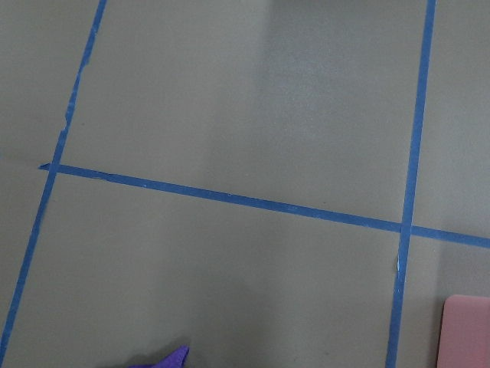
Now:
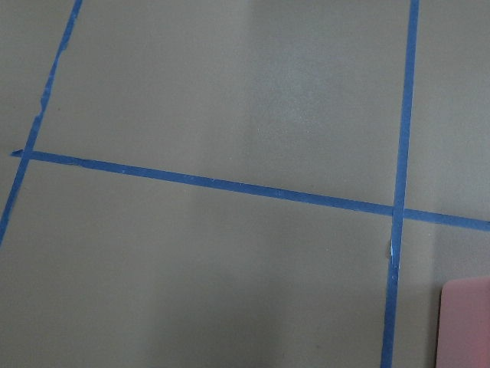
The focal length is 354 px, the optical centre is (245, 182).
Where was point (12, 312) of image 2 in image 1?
[46, 316]
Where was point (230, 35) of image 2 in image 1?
[246, 51]
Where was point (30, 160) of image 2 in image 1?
[57, 173]
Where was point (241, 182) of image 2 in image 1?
[257, 198]
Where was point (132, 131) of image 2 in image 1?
[153, 146]
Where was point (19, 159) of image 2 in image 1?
[47, 172]
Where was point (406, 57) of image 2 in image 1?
[418, 76]
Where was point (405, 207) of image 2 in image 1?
[412, 224]
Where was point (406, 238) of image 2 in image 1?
[412, 253]
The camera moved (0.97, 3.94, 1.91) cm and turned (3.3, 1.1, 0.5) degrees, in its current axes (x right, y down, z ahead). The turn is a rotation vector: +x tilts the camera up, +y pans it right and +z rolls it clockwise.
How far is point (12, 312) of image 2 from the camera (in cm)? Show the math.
Same point in image 1: (46, 316)
Lens distortion: small
Corrected for the turn = (46, 316) rotated by (-3.3, -1.1, -0.5) degrees = (33, 343)
Disparity in y = 343 - 312 = 31 px
Pixels from centre = 343 - 182 = 161 px
Depth = (focal length · move down - pixels from centre · move ahead) / disparity = (354 · 3.94 - 161 · 1.91) / 31 = (1394.76 - 307.51) / 31 = 1087.25 / 31 = 35.1 cm
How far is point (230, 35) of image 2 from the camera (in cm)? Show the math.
Same point in image 1: (246, 51)
Lens distortion: small
Corrected for the turn = (246, 51) rotated by (-3.3, -1.1, -0.5) degrees = (238, 74)
Disparity in y = 74 - 35 = 39 px
Pixels from centre = 74 - 182 = -108 px
Depth = (focal length · move down - pixels from centre · move ahead) / disparity = (354 · 3.94 - (-108) · 1.91) / 39 = (1394.76 - (-206.28)) / 39 = 1601.04 / 39 = 41.1 cm
